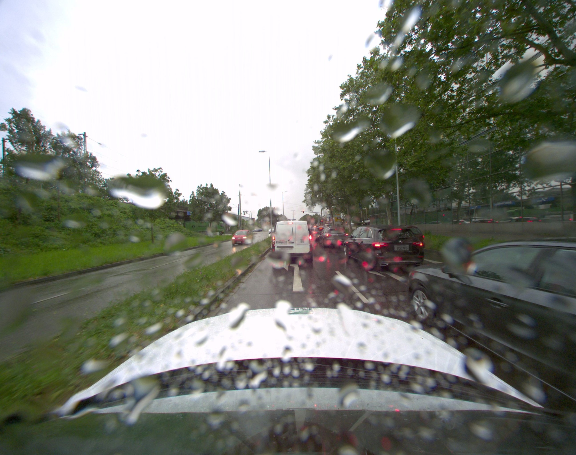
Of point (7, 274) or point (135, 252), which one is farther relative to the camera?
point (135, 252)

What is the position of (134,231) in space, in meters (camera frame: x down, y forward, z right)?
(0.63, 24.81, -18.16)

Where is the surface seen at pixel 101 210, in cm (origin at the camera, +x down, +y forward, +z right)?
(-180, 2511, -2216)

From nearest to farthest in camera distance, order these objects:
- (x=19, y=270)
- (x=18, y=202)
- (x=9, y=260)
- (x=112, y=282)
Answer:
(x=112, y=282) < (x=19, y=270) < (x=9, y=260) < (x=18, y=202)

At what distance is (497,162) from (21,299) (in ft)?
124

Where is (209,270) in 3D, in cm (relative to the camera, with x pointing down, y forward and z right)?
(123, 607, -233)

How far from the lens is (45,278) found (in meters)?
8.35

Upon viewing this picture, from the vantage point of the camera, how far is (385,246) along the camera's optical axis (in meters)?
6.83

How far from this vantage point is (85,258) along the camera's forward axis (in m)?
11.8

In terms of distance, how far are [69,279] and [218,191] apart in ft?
89.1

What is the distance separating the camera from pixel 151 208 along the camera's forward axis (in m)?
23.4

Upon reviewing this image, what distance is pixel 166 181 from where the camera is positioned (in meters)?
21.8

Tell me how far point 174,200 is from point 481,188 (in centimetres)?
4075

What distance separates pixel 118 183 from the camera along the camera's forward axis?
7307 centimetres

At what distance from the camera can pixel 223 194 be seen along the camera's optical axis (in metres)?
35.1

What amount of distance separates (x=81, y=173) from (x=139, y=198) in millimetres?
5220

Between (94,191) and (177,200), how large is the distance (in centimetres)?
6282

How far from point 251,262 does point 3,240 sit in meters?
16.1

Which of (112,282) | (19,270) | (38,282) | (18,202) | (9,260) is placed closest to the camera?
(112,282)

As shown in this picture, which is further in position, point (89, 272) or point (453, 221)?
point (453, 221)

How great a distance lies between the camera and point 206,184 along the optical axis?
35047 mm

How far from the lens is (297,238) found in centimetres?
880

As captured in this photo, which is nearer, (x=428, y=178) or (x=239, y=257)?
(x=239, y=257)
